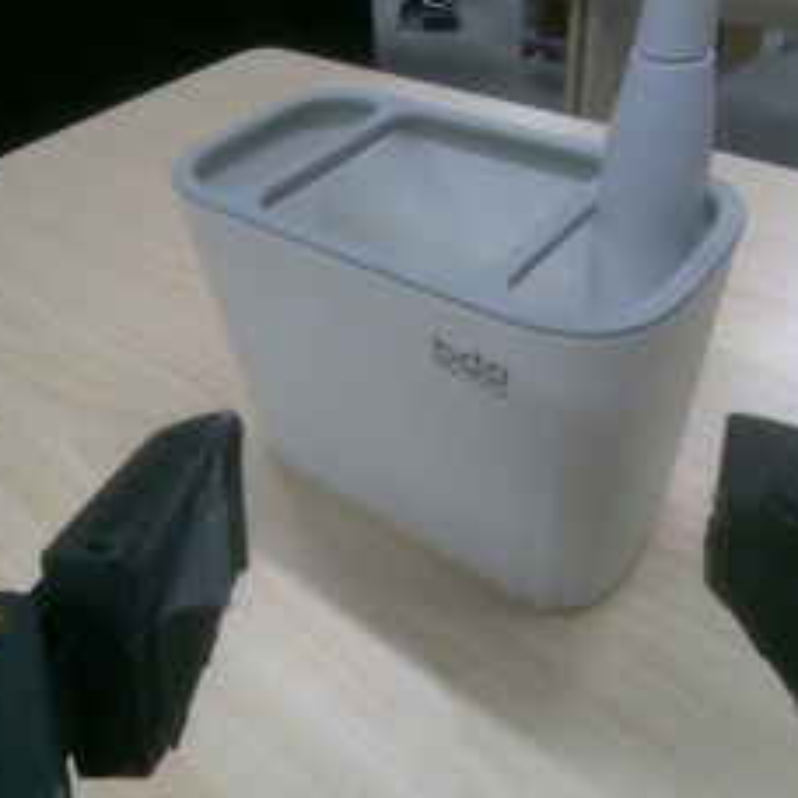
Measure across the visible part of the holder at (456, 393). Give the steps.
Real size ≈ 12.3 cm
Opposite edges: (371, 506), (478, 121)
Size in pixels = √((478 − 371)² + (506 − 121)²) = 400 px
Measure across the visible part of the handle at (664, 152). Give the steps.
Real size ≈ 2.1 cm
Opposite edges: (607, 144), (708, 158)
Size in pixels = √((708 − 607)² + (158 − 144)²) = 102 px
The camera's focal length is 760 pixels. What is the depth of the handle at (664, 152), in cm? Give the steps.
Distance from the camera = focal length × real size ÷ size in pixels = 760 × 2.1 ÷ 102 = 15.6 cm
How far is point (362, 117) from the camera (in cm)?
24.1
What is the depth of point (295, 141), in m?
0.24
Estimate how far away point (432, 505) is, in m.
0.23
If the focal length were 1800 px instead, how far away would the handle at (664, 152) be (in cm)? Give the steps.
Distance from the camera = focal length × real size ÷ size in pixels = 1800 × 2.1 ÷ 102 = 37.1 cm
